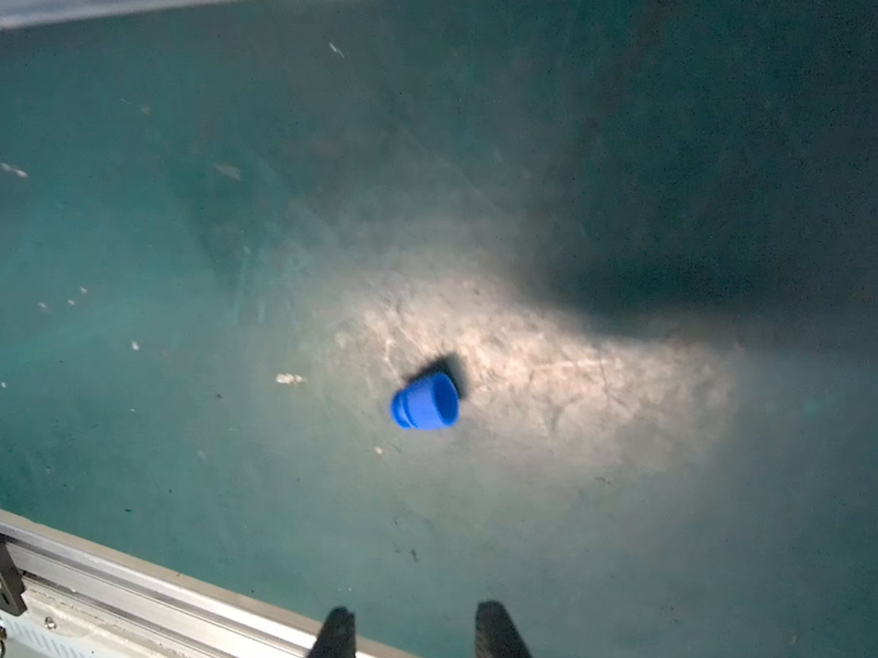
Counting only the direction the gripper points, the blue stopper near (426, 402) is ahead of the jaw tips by 70 mm.
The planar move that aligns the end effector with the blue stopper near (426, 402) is 6 mm to the right and 8 mm up.
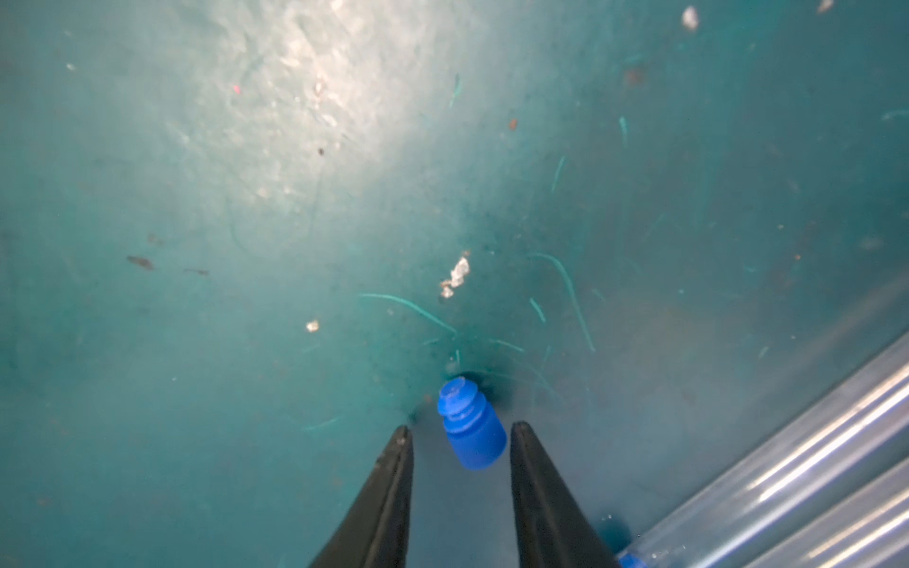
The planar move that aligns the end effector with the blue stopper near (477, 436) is 6 mm to the right and 10 mm up.
